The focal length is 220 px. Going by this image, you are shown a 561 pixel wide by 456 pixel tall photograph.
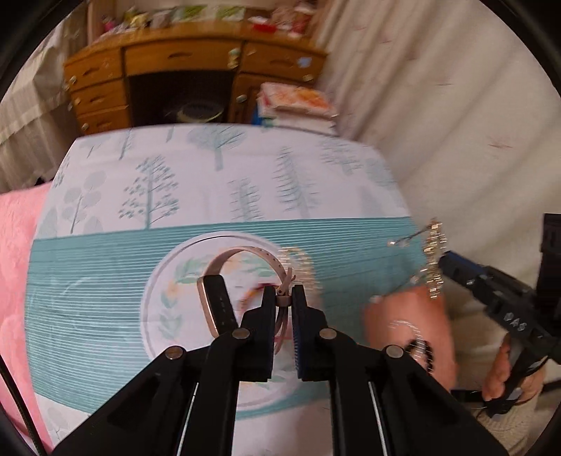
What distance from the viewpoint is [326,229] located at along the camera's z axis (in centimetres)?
29.5

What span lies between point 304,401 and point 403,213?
1.160ft

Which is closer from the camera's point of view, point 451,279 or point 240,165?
point 451,279

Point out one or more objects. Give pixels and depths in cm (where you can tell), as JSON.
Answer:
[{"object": "pink-strap watch", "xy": [245, 277], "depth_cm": 23.6}, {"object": "pink blanket", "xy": [17, 262]}]

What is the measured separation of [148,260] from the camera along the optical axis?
213 millimetres

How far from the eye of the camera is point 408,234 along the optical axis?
341 mm

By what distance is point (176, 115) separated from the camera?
89.9 centimetres

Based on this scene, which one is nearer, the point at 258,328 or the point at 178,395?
the point at 178,395

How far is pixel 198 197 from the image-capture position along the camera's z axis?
0.864 feet

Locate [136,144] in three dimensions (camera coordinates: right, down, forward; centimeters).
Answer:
(-23.4, -15.4, 27.3)

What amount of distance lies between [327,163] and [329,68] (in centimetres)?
68.0

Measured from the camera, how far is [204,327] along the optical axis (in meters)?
0.201

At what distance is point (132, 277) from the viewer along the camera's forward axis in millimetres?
199

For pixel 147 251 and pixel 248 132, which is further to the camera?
pixel 248 132

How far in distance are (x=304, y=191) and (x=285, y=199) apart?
36 mm

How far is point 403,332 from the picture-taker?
25.3cm

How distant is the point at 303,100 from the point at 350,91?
0.192m

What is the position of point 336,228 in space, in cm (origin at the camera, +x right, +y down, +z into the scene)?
(8.2, -1.4, 30.1)
